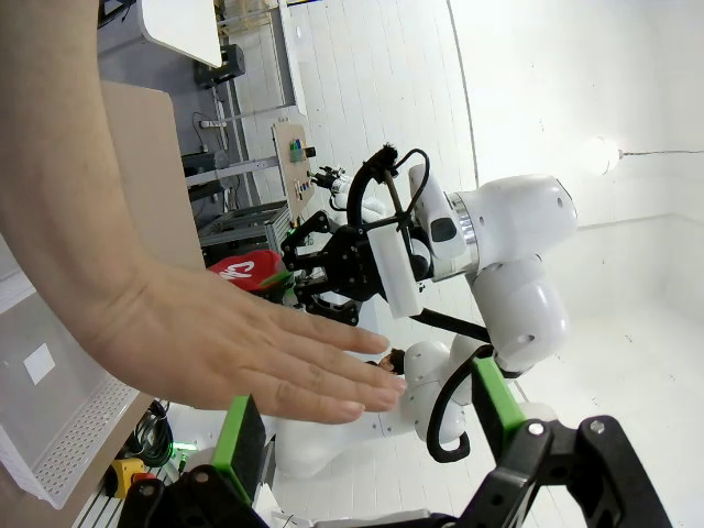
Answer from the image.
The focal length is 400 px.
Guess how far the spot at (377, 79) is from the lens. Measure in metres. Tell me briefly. Around 3.8m.
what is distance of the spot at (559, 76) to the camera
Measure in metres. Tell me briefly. The spot at (559, 76) sits about 3.5m away.
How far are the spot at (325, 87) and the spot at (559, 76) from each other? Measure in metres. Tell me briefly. That's roughly 2.5m.
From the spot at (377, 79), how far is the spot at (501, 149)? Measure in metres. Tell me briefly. It comes to 1.5m.
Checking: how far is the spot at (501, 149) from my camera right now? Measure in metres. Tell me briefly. I'd say 3.9m.
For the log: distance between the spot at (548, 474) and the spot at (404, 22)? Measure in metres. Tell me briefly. Somewhere around 4.3m.
